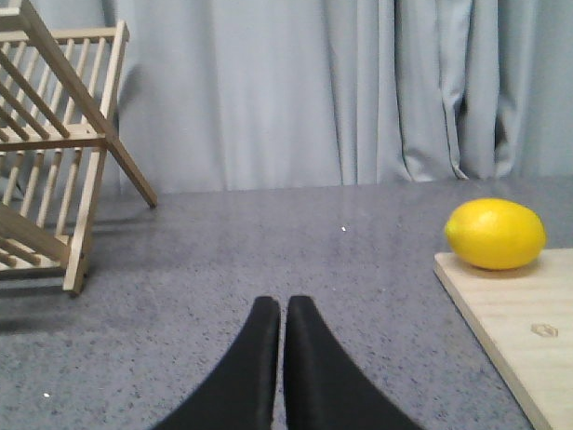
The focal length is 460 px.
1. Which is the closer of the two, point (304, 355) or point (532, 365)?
Point (304, 355)
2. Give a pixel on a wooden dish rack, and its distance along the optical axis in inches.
(44, 147), 20.5 inches
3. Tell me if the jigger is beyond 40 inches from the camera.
No jigger visible
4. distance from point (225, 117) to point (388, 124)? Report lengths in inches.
10.5 inches
